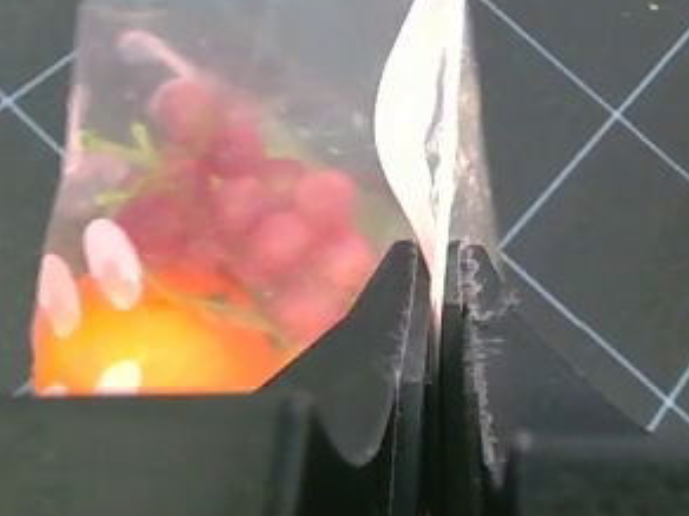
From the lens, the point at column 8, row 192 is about 16.4 in away.
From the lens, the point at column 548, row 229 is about 17.8 in away.
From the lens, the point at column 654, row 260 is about 17.9 in away.
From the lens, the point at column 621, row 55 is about 19.3 in away.
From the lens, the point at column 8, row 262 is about 16.0 in away.
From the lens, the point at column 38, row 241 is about 16.2 in away.
